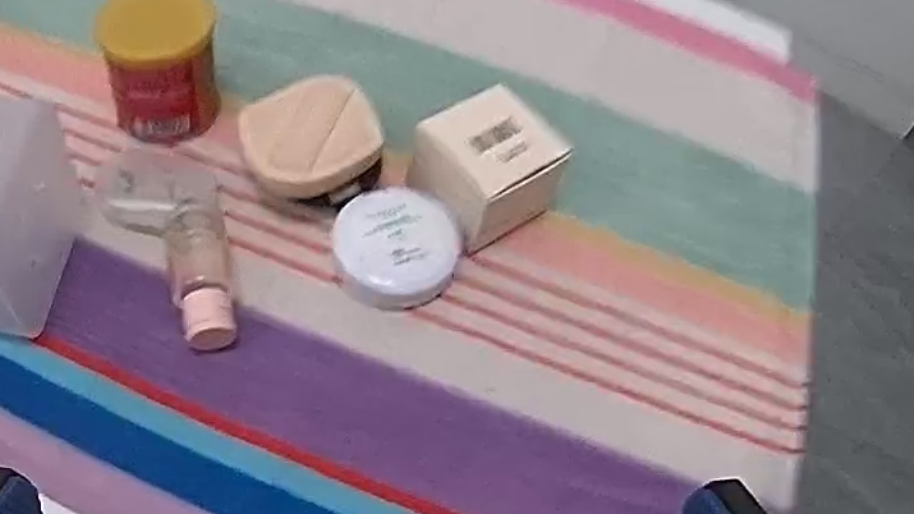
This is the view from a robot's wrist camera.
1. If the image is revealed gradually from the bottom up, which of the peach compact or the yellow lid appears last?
the yellow lid
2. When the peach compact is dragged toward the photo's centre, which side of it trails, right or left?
left
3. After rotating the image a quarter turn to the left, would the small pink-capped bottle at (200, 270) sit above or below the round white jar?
below
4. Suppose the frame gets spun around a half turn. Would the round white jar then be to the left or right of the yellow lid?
left
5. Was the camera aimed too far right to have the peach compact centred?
yes
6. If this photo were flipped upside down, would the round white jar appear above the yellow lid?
yes
